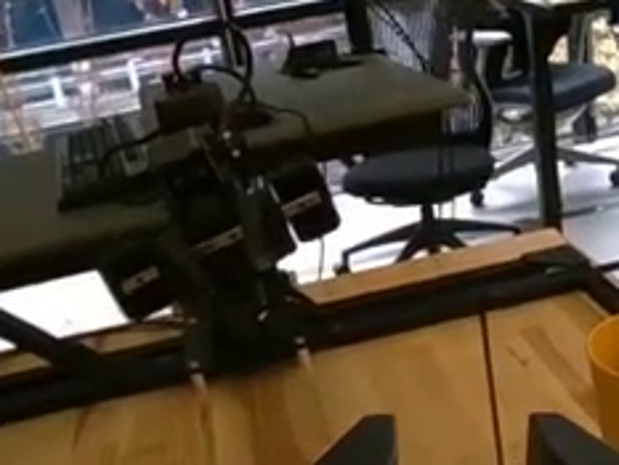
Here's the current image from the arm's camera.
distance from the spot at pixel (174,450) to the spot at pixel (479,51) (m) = 2.84
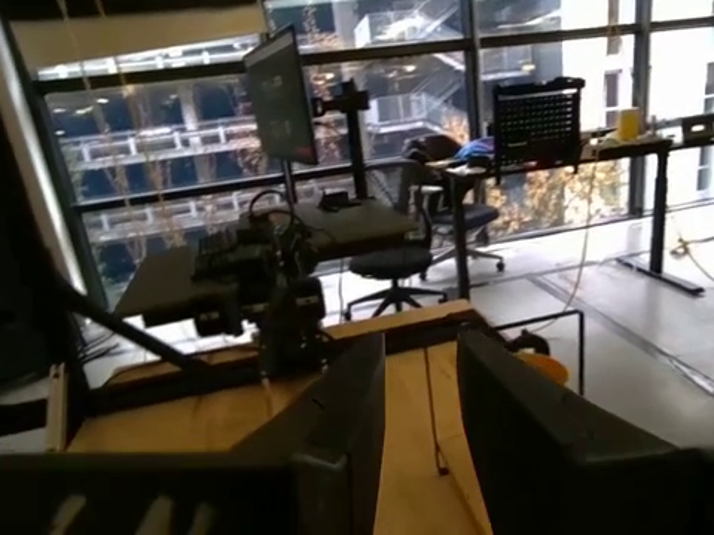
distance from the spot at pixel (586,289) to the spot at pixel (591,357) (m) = 0.92
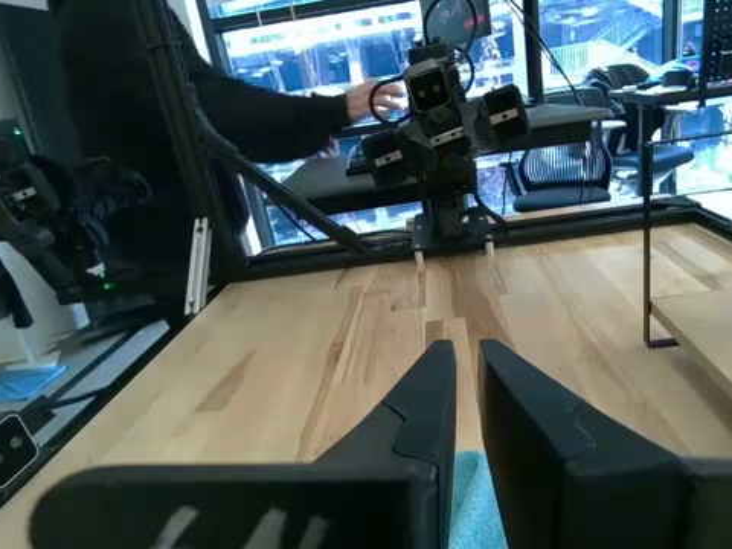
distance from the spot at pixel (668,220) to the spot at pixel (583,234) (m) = 0.13
